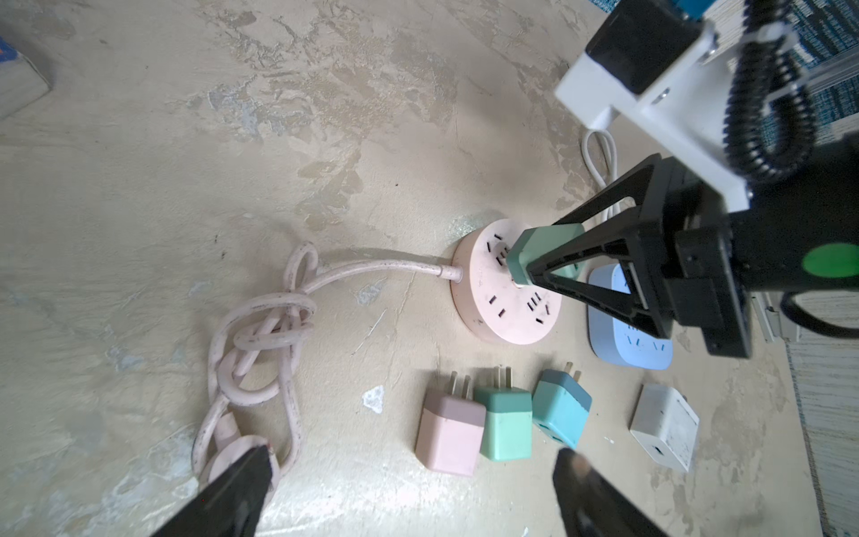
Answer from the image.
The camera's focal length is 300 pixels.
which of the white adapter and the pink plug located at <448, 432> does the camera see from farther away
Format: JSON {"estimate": "white adapter"}
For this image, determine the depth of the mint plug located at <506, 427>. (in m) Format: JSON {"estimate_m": 0.226}
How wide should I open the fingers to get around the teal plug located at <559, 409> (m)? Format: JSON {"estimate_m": 0.047}
